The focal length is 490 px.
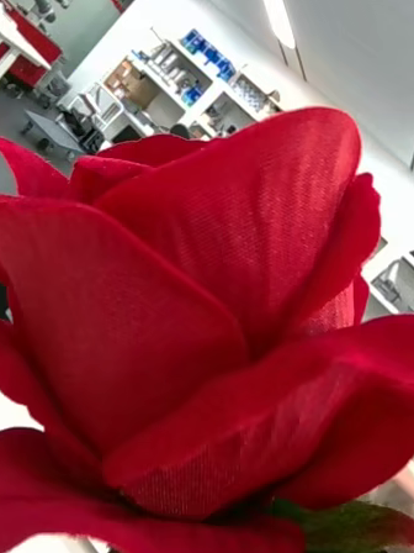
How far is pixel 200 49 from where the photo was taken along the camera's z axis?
19.767 feet

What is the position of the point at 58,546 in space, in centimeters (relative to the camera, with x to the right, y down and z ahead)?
(-18.1, 32.9, 58.9)

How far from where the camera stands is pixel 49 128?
5.62m

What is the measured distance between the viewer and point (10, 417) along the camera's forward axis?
68.7 cm

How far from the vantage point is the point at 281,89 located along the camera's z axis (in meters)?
5.96

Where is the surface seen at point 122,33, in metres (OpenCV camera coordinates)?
(-1.089, -3.134, 6.130)

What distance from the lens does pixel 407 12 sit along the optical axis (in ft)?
11.18

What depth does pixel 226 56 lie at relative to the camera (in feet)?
19.77

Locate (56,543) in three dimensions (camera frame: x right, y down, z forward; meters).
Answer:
(-0.184, 0.327, 0.589)

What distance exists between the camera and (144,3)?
6.13 meters

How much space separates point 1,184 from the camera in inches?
145.65

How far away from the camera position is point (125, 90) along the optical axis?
6.07 meters
